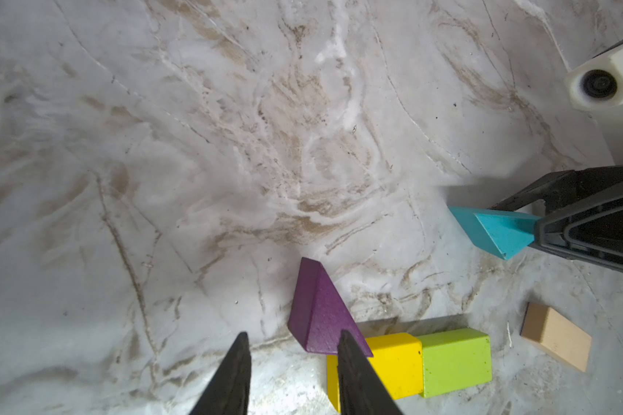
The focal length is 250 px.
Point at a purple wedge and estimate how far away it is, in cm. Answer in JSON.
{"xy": [320, 309], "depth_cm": 12.4}
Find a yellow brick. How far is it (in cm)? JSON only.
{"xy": [397, 364], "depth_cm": 15.1}
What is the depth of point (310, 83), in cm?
16.4
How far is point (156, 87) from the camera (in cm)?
13.6
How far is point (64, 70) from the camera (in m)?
0.124
